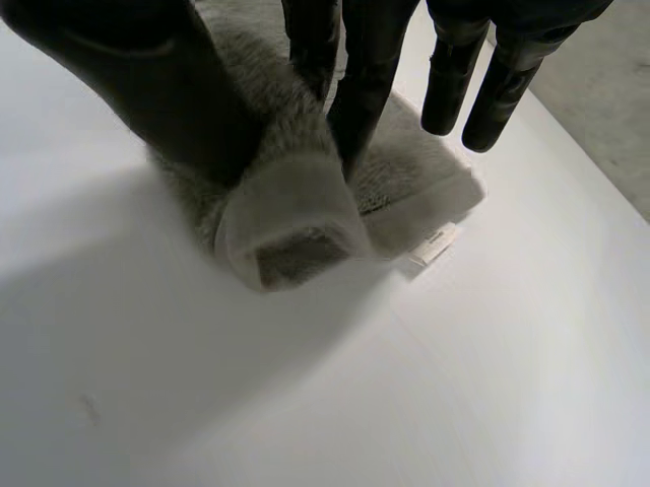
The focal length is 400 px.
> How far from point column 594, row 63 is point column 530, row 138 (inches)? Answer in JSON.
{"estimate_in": 7.0}
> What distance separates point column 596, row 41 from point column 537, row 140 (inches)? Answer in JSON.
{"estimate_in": 7.0}
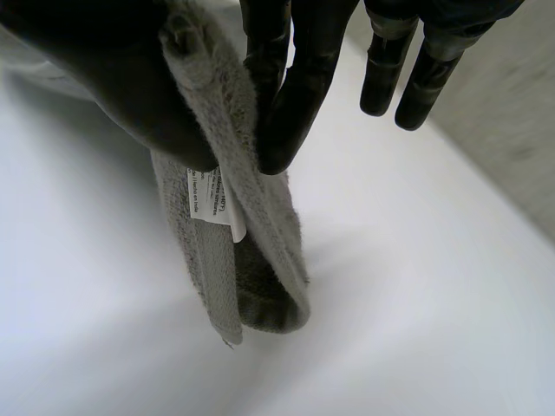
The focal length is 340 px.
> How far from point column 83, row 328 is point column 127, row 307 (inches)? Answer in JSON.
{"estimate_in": 1.4}
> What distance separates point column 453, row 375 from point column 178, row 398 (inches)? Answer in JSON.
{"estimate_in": 10.3}
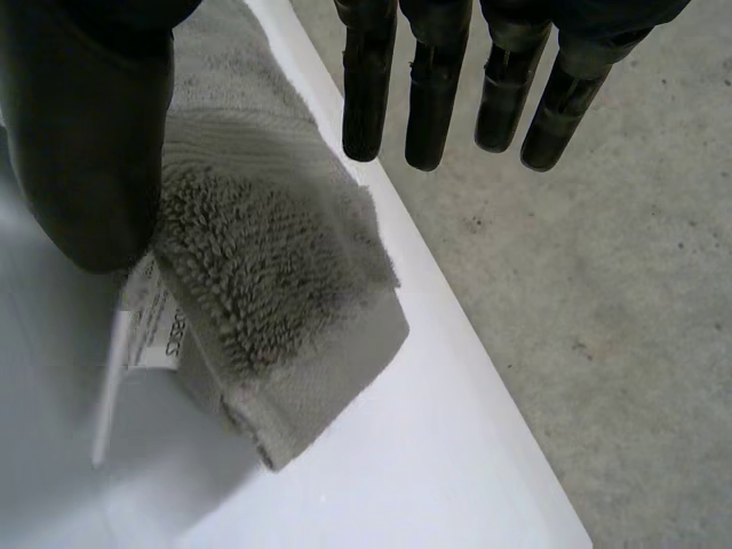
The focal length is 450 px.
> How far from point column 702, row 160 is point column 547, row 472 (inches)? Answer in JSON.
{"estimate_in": 16.2}
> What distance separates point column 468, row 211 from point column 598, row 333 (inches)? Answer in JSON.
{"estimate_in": 8.9}
